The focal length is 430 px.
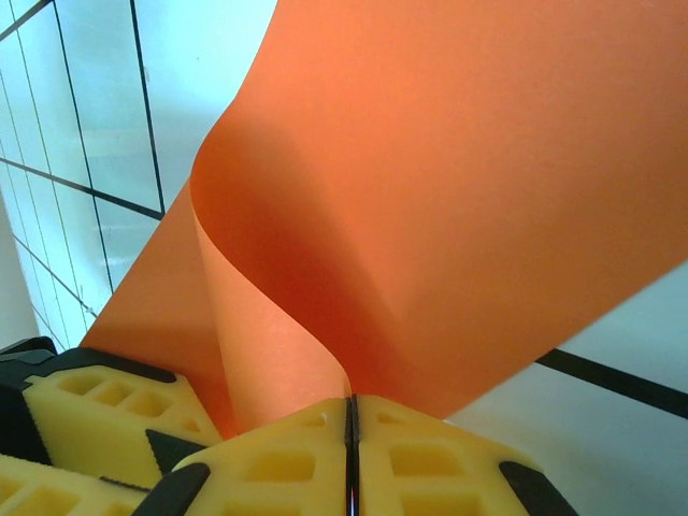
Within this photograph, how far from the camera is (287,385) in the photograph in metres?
0.101

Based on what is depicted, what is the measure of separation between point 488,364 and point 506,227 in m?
0.028

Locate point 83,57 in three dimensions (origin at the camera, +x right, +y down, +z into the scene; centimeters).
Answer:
(-12.6, -10.0, 20.4)

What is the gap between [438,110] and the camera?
7.7 cm

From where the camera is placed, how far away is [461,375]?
0.087 metres

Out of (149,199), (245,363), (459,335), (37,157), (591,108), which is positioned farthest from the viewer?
(37,157)

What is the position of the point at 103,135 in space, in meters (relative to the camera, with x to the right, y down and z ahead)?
(-0.120, -0.064, 0.211)

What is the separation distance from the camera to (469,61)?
0.071 metres

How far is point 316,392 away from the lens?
0.098 meters

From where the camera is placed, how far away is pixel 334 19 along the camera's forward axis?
3.50 inches

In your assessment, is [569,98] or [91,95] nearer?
[569,98]

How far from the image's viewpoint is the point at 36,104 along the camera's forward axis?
0.296 metres

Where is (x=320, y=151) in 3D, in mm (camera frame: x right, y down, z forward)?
(-5, -26, 97)

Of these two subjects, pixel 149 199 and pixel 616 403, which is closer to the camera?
pixel 616 403

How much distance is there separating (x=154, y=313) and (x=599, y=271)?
0.415 ft

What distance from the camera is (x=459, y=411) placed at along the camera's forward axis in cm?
9.1

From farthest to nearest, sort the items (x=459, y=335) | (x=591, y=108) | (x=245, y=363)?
1. (x=245, y=363)
2. (x=459, y=335)
3. (x=591, y=108)

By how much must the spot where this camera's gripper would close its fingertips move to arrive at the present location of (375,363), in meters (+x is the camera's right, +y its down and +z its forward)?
(0.005, -0.011, 0.007)

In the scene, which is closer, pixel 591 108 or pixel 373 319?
pixel 591 108

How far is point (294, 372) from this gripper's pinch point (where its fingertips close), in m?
0.017

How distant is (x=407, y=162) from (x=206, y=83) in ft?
0.267

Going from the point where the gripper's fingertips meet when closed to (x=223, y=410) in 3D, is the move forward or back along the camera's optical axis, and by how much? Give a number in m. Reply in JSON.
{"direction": "forward", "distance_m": 0.040}

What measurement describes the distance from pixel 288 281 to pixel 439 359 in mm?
41

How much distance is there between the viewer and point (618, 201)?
0.061 metres

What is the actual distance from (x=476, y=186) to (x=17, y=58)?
365 millimetres

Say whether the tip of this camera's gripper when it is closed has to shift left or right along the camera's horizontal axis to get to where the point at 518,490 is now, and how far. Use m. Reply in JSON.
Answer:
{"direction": "right", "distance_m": 0.021}

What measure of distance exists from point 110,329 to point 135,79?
99mm
